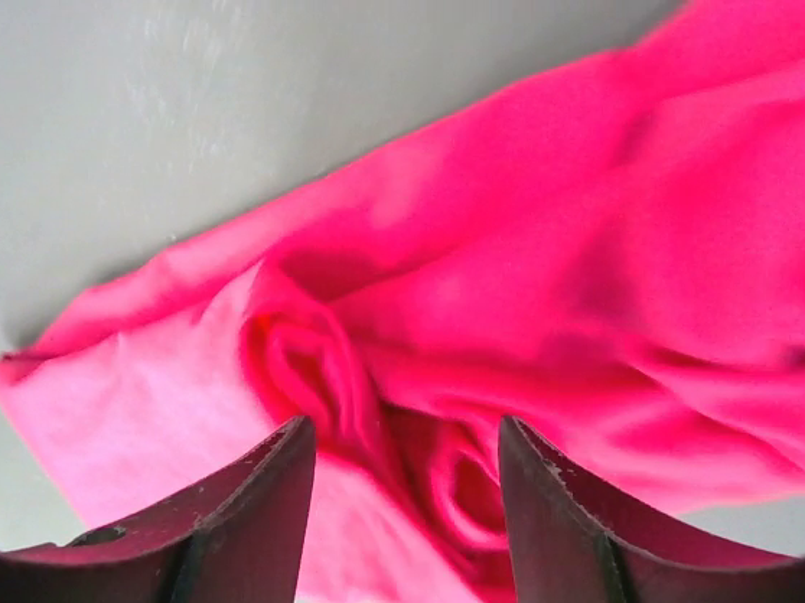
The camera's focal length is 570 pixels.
Question: Sideways adjustment for the magenta t-shirt at pixel (564, 274)?
Answer: Something like 44 millimetres right.

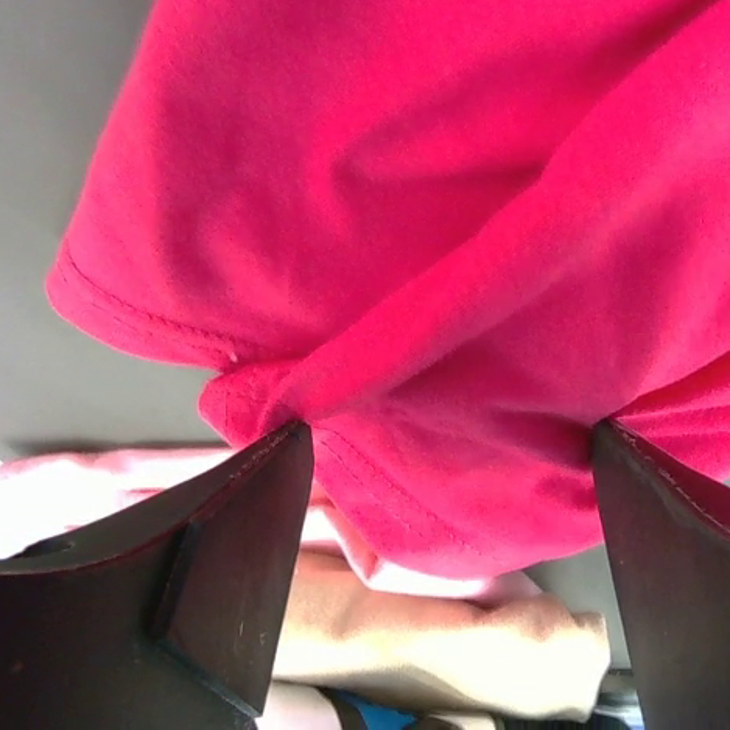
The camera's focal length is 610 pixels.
Question: Sideways adjustment for the tan shirt at pixel (453, 652)?
Answer: Something like 2 millimetres right.

